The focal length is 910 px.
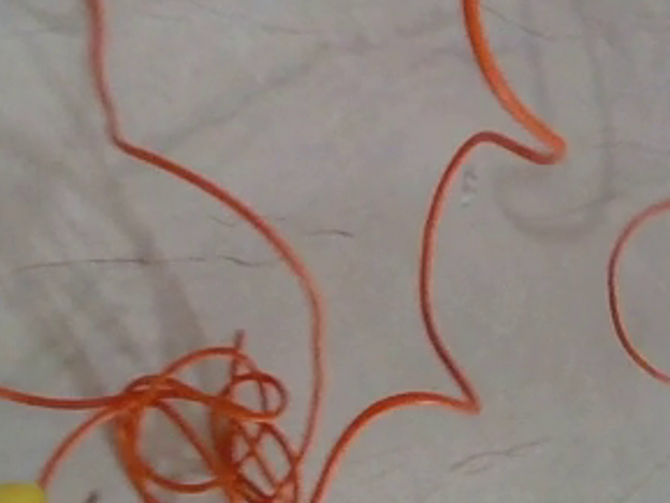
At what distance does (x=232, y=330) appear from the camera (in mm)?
210

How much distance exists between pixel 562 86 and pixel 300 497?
0.441 feet

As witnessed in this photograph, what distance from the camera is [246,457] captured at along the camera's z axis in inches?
8.01

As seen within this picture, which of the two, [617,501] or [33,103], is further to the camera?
[617,501]

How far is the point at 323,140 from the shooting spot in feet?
0.73

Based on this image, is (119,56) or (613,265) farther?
(613,265)

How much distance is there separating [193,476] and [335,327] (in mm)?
47

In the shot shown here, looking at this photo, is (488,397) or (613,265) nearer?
(488,397)

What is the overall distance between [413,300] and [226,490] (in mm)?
65

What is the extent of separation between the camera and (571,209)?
257 mm

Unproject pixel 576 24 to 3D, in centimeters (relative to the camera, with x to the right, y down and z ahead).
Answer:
(7.1, -6.7, 26.2)

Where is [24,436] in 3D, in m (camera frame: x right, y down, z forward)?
(-0.062, 0.037, 0.190)

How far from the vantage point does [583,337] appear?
256 millimetres

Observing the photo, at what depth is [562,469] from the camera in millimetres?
250

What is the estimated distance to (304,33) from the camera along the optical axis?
22.2cm

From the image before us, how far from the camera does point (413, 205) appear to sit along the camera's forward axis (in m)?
0.23

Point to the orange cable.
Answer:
[212, 443]

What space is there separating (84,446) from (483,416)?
0.332 ft
